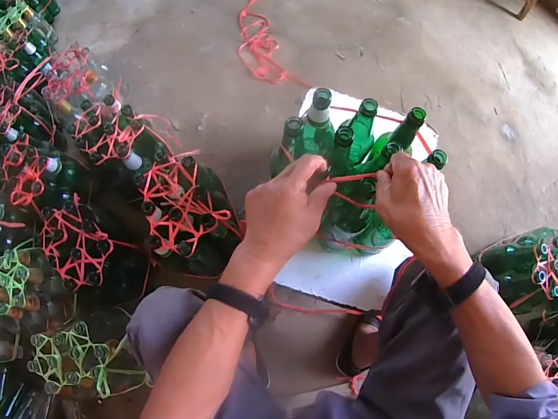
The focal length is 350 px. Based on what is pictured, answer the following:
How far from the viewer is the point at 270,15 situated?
45.28 inches

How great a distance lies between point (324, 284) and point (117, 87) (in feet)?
2.763

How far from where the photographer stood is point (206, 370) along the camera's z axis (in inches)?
12.97

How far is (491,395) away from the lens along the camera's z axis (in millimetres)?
288

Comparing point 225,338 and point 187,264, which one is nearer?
point 225,338

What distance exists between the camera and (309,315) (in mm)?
825

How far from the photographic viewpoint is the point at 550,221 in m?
0.907

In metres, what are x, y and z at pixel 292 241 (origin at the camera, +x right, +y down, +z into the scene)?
(0.016, 0.036, 0.390)

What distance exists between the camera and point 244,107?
3.339 ft

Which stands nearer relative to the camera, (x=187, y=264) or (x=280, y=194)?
(x=280, y=194)

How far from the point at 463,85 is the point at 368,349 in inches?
37.26

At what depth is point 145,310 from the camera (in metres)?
0.386

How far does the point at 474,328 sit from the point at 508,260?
1.907 ft

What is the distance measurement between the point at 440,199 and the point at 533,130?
1.056 metres

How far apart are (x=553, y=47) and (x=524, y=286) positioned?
4.411 ft

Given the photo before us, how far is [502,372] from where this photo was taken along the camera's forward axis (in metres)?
0.270

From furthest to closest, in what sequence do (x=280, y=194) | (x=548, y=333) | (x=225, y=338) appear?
1. (x=548, y=333)
2. (x=280, y=194)
3. (x=225, y=338)

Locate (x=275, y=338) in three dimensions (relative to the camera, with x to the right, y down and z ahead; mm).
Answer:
(-10, 311, 796)

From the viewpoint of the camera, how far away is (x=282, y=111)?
1.010 meters

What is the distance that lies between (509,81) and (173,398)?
146.5 centimetres

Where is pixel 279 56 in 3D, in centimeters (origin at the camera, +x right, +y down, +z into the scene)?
(-0.2, -51.1, 108.2)

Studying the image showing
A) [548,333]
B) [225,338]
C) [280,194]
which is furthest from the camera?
[548,333]
